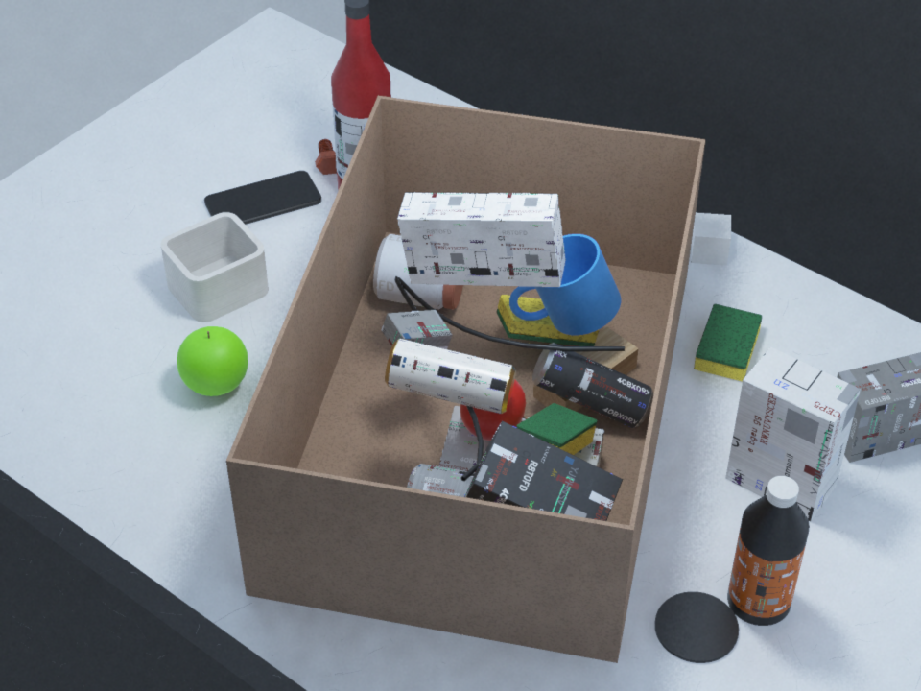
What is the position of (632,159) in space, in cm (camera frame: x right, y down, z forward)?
(20.8, -22.4, 201.7)

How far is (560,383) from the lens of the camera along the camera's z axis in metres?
1.897

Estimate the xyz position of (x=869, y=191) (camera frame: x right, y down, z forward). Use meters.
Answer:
(0.555, -0.209, 2.264)

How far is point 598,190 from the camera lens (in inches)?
81.17

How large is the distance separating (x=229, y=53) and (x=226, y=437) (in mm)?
761

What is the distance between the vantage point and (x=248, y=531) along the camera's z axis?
169.9cm

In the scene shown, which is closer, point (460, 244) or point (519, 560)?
point (519, 560)

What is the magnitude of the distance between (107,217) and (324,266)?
0.462 metres

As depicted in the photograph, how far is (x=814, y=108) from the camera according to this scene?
2244mm

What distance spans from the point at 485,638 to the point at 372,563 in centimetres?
15.2

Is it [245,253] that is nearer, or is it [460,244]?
[460,244]

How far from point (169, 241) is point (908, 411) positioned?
91.1 centimetres

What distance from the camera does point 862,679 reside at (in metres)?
1.710

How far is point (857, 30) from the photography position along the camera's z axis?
6.975 ft

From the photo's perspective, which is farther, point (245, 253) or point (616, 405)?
point (245, 253)

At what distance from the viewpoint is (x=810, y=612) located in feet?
5.799

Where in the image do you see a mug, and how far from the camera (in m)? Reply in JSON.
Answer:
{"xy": [578, 297], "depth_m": 1.895}

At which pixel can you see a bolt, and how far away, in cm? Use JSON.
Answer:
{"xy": [326, 157], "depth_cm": 225.4}

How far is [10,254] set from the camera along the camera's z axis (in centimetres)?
216.1
